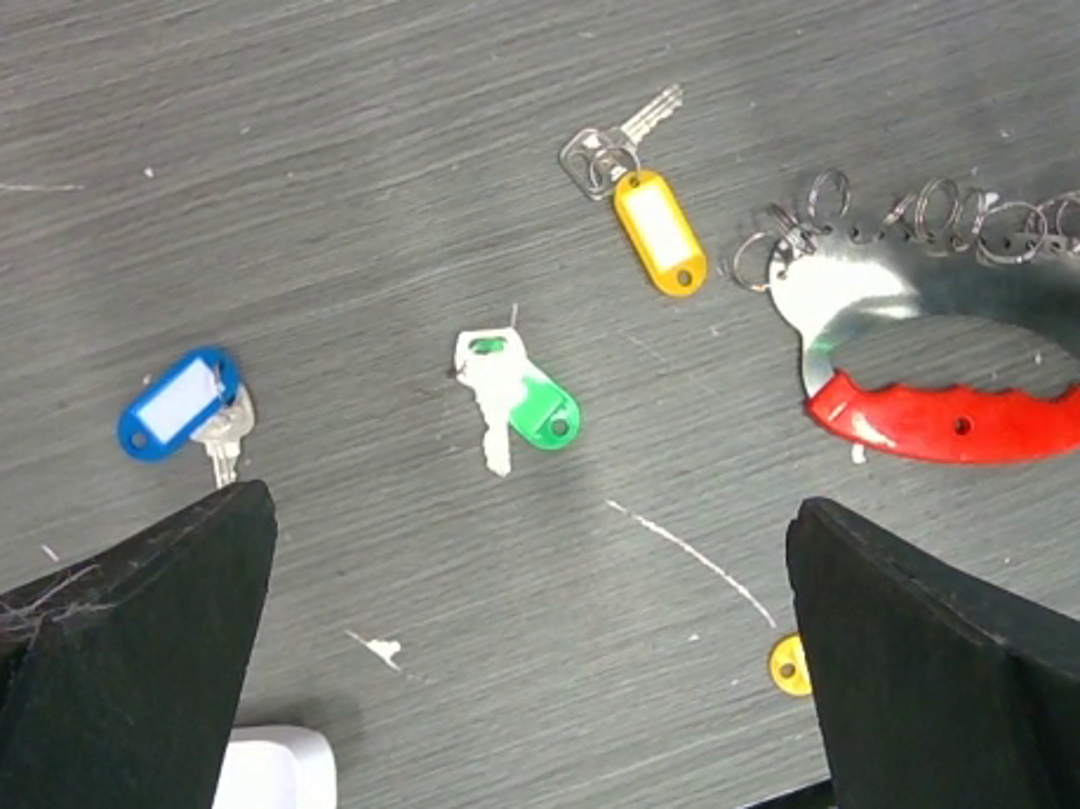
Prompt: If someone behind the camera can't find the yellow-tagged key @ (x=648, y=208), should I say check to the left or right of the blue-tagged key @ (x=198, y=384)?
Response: right

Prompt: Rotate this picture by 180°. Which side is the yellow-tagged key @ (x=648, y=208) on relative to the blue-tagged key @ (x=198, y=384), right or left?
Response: left

